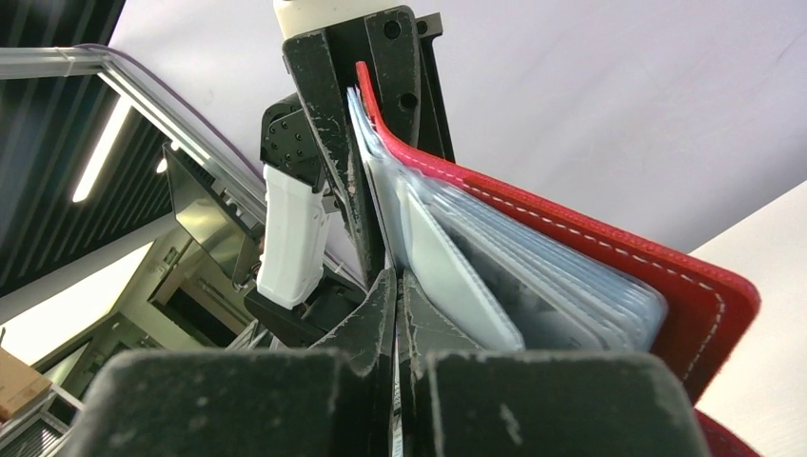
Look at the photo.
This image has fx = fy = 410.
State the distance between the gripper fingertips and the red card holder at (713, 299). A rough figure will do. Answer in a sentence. The Euclidean distance from the gripper fingertips to the red card holder at (713, 299) is 0.09 metres.
